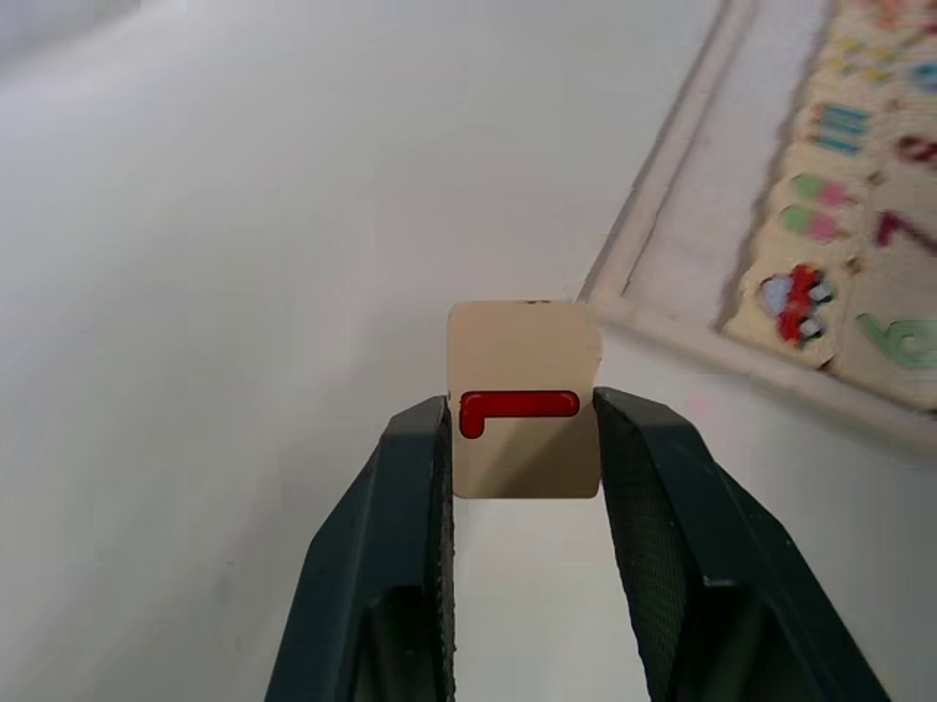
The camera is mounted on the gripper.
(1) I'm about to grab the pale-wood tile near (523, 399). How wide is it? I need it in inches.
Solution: 1.0
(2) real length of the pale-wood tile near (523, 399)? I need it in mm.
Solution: 34
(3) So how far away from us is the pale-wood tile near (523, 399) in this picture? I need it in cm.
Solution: 9.9
